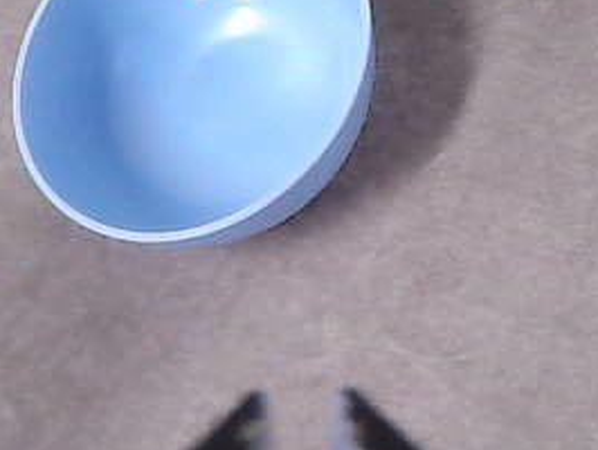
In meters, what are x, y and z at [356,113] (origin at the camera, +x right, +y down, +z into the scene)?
(0.019, -0.037, 0.337)

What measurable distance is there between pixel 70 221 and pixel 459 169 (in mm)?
161

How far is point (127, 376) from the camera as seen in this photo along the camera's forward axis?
1.258ft

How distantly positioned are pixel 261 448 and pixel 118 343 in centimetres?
27.8

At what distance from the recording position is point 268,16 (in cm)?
40.2

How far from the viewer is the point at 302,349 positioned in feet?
1.188

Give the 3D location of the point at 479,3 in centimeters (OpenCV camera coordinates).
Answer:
(6.8, -8.4, 38.2)

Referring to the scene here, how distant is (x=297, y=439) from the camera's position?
35.2 cm

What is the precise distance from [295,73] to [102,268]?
109 millimetres

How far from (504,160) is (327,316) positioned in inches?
3.30

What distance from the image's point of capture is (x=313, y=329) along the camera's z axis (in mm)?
363

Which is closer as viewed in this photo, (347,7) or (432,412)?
(432,412)

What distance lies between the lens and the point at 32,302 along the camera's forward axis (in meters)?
0.409

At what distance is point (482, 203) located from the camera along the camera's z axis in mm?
355

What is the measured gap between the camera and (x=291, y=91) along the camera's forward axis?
0.391 m

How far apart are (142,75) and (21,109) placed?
0.185ft

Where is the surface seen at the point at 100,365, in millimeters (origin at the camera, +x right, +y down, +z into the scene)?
(-76, 54, 389)

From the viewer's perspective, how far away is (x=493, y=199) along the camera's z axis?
355mm

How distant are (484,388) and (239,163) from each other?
0.127 meters
